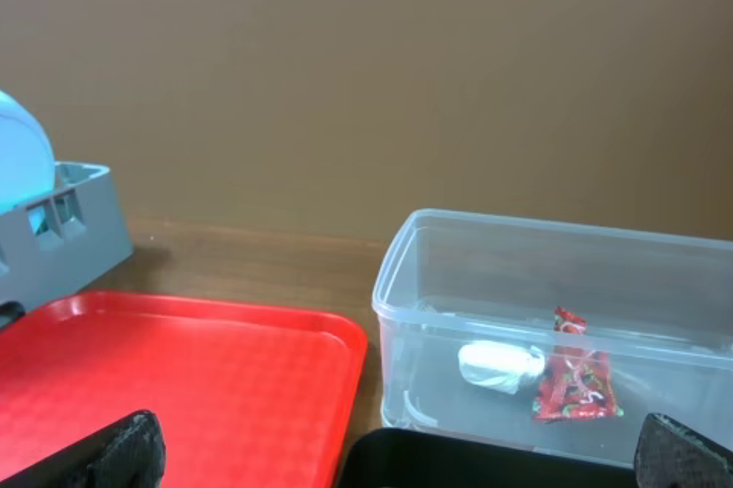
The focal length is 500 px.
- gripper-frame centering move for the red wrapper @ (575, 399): 10.5 cm to the right and 13.0 cm down
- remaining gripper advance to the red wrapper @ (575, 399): 16.2 cm
